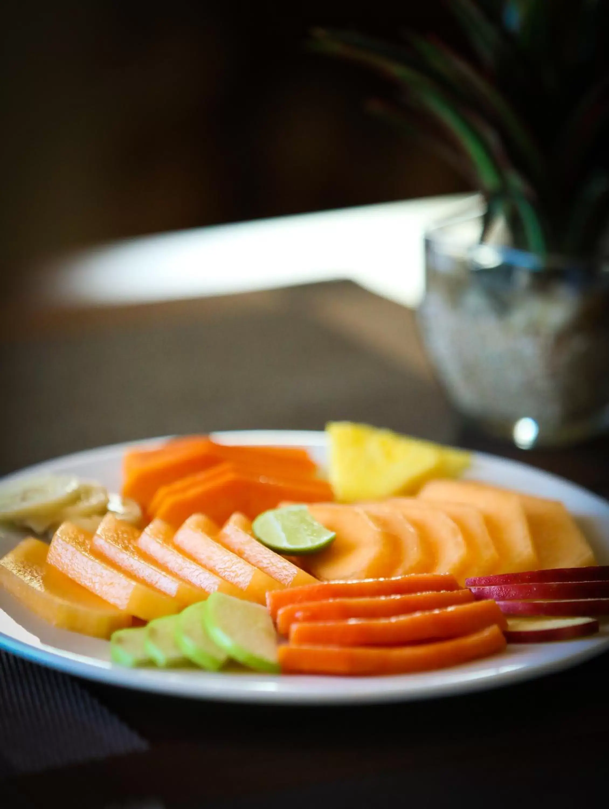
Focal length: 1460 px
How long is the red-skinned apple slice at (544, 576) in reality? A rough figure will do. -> 0.06 metres.
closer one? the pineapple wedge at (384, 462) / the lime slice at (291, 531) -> The lime slice.
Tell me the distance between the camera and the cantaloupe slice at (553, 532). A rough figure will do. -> 0.70 metres.
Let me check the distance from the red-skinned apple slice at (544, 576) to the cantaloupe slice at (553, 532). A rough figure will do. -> 0.06 metres.
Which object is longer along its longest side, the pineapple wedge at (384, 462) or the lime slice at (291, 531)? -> The pineapple wedge.
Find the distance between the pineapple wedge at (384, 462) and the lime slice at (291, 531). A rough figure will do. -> 0.13 metres.
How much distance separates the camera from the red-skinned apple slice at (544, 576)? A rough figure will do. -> 0.64 metres.
